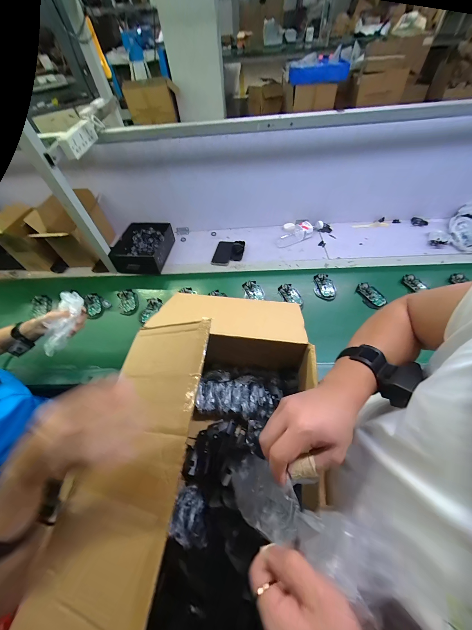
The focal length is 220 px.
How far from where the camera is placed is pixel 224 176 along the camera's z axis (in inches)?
40.52

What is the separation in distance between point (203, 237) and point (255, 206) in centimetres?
32.4

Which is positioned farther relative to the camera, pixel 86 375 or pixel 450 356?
pixel 86 375

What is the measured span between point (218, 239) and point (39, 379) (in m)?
0.836

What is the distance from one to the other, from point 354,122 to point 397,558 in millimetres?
990

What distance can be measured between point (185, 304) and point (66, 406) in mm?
333

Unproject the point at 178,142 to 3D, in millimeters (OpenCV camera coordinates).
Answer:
(-218, -657, 856)

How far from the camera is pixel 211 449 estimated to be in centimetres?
50.4

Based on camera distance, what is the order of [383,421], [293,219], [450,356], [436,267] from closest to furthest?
1. [450,356]
2. [383,421]
3. [436,267]
4. [293,219]

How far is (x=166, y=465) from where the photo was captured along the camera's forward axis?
0.965 feet

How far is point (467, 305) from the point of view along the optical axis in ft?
0.781

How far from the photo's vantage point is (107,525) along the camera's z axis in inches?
10.90

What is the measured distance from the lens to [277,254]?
0.919 m

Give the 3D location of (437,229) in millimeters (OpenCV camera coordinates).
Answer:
(835, -356, 934)

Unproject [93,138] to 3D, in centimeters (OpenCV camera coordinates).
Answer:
(-46.5, -57.7, 73.6)

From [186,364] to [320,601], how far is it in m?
0.291

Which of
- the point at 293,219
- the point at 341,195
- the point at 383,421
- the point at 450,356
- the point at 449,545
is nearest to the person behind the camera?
the point at 449,545

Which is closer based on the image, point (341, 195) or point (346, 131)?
point (346, 131)

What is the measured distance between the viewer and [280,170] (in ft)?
3.015

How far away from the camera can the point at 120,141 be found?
82.3 cm

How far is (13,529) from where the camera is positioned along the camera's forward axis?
0.832 ft

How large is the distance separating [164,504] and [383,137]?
1112mm

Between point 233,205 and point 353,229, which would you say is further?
point 233,205
